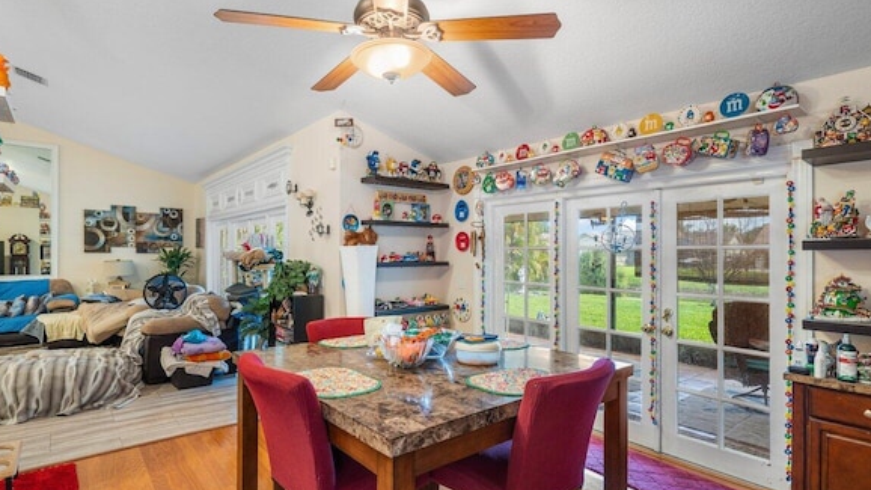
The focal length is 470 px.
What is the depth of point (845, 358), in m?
2.031
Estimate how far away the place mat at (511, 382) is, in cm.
171.4
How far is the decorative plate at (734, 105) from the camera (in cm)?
257.4
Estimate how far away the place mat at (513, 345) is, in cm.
234.2
